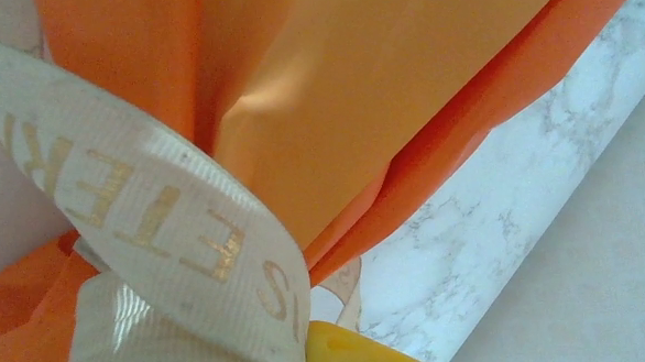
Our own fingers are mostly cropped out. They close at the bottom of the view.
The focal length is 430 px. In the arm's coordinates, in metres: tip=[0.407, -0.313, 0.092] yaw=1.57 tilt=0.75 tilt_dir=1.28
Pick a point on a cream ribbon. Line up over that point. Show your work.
Cream ribbon: pixel (171, 233)
Spot straight below the gripper: (151, 185)
Gap right in the image ≈ -0.020 m (measured in the arm's xy plane; from this camera angle, the point appears right of the landing spot)
Gap up in the image ≈ 0.042 m (measured in the arm's xy plane; from this camera angle, the point appears below the landing spot)
Image right, in the arm's axes = (cos(yaw), sin(yaw)) = (cos(1.57), sin(1.57)) = (0.001, 1.000)
Image up, in the arm's axes = (-sin(yaw), cos(yaw)) = (-1.000, 0.001)
Move = gap right * image right + gap up * image up = -0.020 * (0.001, 1.000) + 0.042 * (-1.000, 0.001) = (-0.042, -0.020) m
Target = tip + move = (0.407, -0.313) + (-0.042, -0.020) = (0.365, -0.333) m
Length of the move = sqrt((-0.042)^2 + (-0.020)^2) = 0.047 m
Lined up to begin with (within 0.02 m)? 0.047 >= 0.02, so no
